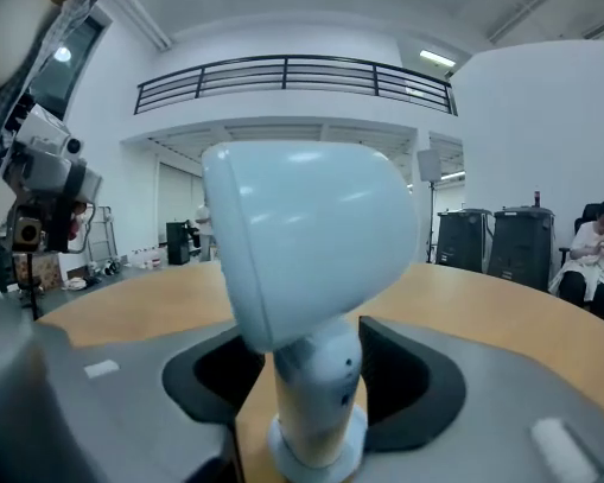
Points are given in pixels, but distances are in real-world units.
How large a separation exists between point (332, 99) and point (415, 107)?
1.216 metres

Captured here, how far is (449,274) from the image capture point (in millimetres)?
422

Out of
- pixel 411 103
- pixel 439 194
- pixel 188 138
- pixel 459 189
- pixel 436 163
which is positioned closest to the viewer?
pixel 436 163

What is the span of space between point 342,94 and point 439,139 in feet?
5.578

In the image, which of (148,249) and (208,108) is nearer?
(208,108)

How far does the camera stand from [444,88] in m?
1.895

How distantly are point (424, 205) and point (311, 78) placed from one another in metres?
2.422

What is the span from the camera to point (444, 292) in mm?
321

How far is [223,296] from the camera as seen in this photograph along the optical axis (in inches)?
12.61

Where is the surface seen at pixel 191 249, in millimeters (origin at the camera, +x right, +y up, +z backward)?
(-3236, -265, -4871)

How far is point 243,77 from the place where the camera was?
6.805 ft

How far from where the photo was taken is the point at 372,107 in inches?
76.25

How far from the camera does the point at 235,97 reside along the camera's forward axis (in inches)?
79.42

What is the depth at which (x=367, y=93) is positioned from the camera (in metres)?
2.051

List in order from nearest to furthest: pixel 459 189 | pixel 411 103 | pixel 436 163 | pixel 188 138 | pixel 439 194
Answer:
pixel 436 163
pixel 411 103
pixel 188 138
pixel 459 189
pixel 439 194

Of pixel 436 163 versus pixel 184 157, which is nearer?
pixel 436 163

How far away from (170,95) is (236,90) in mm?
1253

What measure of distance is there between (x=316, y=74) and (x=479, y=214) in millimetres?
2841

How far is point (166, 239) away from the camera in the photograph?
145.59 inches

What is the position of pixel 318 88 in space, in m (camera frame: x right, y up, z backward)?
(0.206, 2.188, -2.067)

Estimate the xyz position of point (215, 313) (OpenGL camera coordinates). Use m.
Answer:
(-0.134, -0.112, -0.256)

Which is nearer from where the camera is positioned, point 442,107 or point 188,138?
point 442,107

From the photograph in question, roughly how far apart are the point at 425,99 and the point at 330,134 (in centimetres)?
171.4
